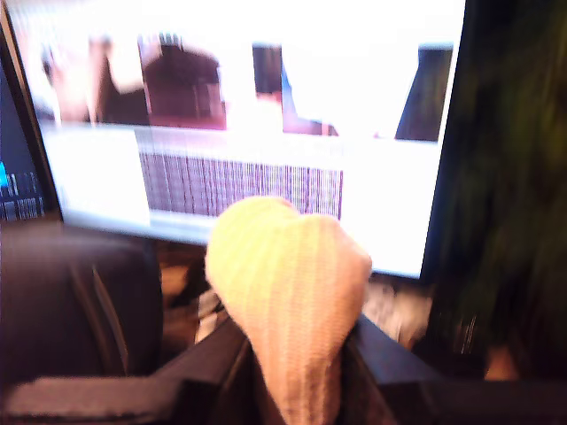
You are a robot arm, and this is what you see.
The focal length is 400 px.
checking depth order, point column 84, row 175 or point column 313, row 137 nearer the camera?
point column 313, row 137

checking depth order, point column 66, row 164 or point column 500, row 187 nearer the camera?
point column 500, row 187

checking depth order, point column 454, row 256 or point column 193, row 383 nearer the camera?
point column 193, row 383

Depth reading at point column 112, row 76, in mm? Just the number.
500

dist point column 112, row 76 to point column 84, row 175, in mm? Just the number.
160

